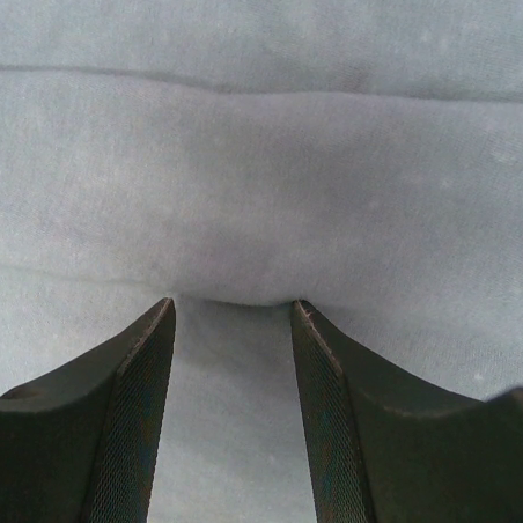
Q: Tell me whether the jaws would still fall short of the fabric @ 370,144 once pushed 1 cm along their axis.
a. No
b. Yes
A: b.
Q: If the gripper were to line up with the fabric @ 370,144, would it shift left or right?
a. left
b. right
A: b.
